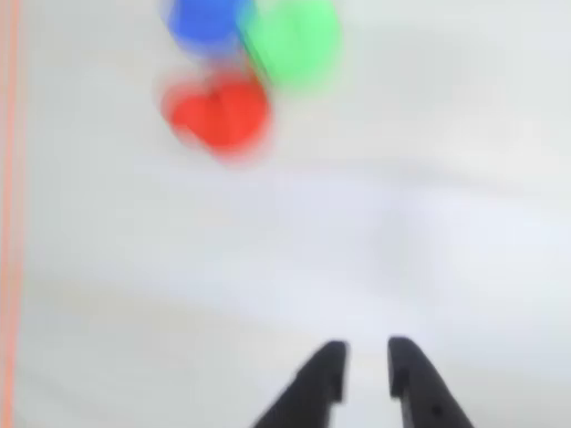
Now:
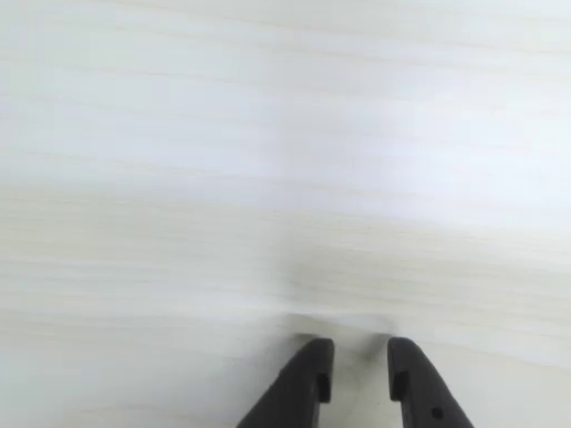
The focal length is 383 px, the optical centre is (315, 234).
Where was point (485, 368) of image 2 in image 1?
out of view
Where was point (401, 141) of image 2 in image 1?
[533, 401]
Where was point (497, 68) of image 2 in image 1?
out of view
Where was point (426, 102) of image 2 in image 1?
[547, 382]
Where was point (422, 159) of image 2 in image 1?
[545, 413]
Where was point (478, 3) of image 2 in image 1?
out of view
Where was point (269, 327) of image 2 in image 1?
out of view
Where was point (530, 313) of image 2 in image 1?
out of view
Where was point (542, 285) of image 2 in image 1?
out of view
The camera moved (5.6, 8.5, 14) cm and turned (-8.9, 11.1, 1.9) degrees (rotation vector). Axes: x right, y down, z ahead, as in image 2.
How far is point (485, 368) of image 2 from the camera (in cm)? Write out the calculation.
In image 1: out of view, so can't triangulate
Estimated depth ≈ 12.2 cm
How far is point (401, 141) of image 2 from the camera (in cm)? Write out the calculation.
In image 1: (533, 401)
Lens distortion: small
Without the rotation = (533, 401) rotated by (8.9, -11.1, -1.9) degrees = (439, 319)
Disparity in y = 319 - 141 = 178 px
Pixels from centre = 319 - 234 = 85 px
Depth = (focal length × move down - pixels from centre × move ahead) / disparity = (383 × 8.5 - 85 × 14) / 178 = (3255.5 - 1190) / 178 = 2065.5 / 178 = 11.6 cm
